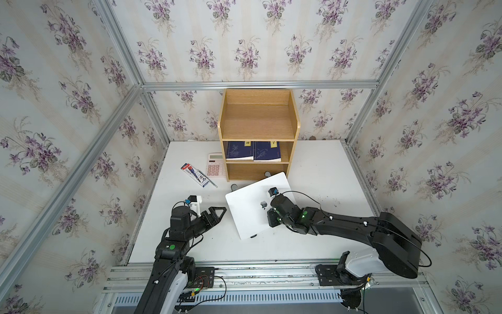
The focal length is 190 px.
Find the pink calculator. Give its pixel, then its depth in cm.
(215, 168), 106.7 cm
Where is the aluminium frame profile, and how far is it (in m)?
(141, 87), 0.941 m
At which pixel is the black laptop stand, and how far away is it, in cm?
(234, 187), 87.0 cm
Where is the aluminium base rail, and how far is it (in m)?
(237, 284), 0.733 m
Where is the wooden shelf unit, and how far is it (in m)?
(259, 128), 0.835 m
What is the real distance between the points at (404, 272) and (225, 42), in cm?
99.3
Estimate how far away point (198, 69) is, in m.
0.932
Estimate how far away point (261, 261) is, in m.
0.806
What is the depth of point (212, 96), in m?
1.036
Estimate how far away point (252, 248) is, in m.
0.831
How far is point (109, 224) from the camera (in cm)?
77.0
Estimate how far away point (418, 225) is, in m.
0.787
